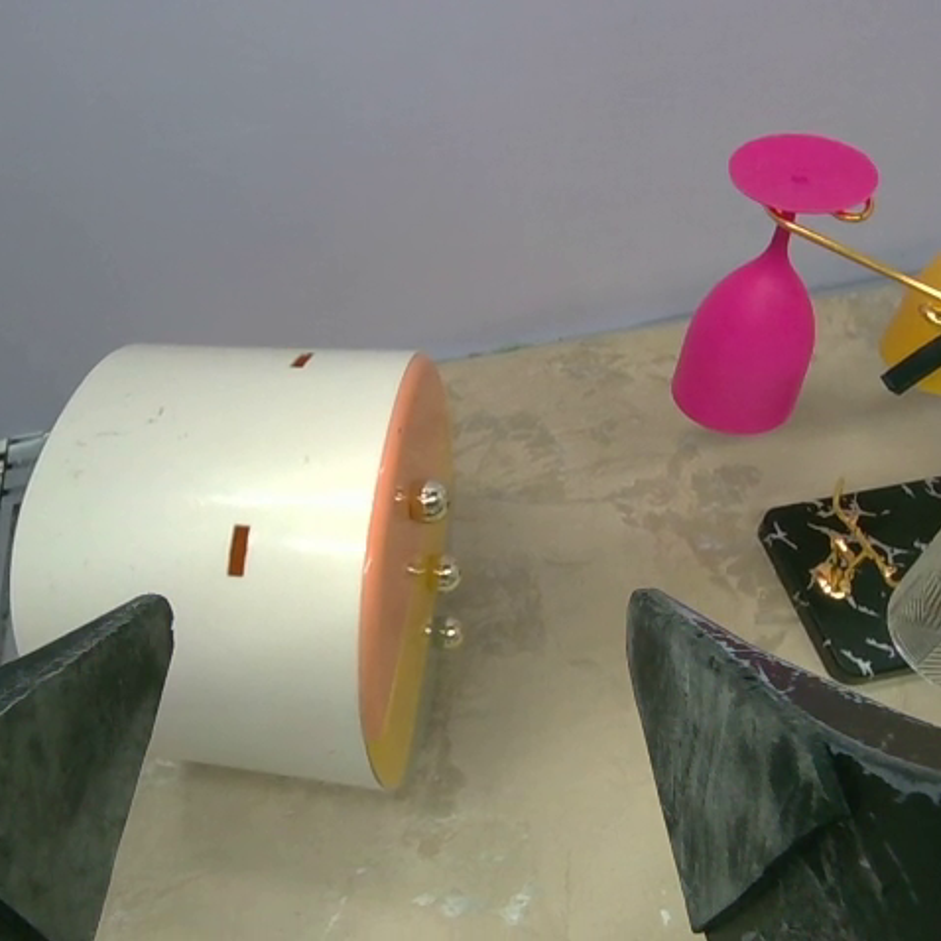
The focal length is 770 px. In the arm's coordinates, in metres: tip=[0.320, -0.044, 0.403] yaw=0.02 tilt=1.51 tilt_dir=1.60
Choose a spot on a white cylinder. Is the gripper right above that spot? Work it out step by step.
White cylinder: at (239, 483)
Spot straight below the gripper: (453, 931)
Offset right in the image ≈ -0.084 m
Offset up in the image ≈ 0.137 m
Image right, in the arm's axes = (cos(yaw), sin(yaw)) = (cos(0.02), sin(0.02)) = (1.000, 0.020)
Image up, in the arm's axes = (-sin(yaw), cos(yaw)) = (-0.020, 1.000)
Move = offset right × image right + offset up × image up = -0.084 × (1.000, 0.020) + 0.137 × (-0.020, 1.000) = (-0.087, 0.135) m
Goal = tip + move = (0.320, -0.044) + (-0.087, 0.135) = (0.233, 0.091) m
Distance to move = √((-0.087)² + 0.135²) = 0.161 m
Lined up (within 0.02 m)? 0.161 ≥ 0.02, so no
